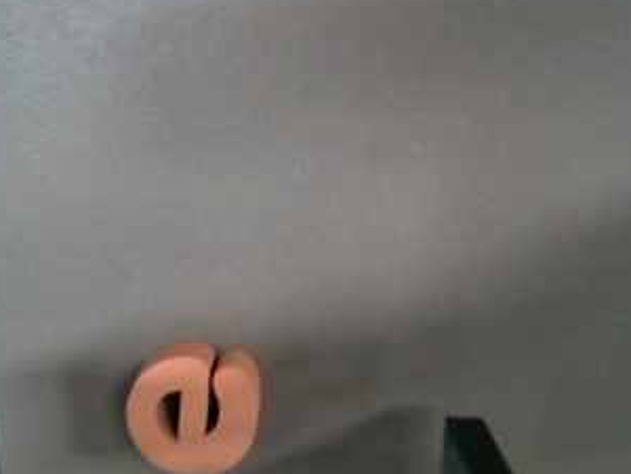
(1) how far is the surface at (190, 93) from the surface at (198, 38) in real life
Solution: 1.0 cm
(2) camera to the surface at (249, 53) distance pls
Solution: 14.8 cm
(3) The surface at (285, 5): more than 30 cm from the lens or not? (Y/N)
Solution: N
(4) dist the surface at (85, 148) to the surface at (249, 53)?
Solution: 3.7 cm
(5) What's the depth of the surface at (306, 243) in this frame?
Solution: 15.7 cm
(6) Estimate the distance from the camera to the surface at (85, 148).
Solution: 15.4 cm
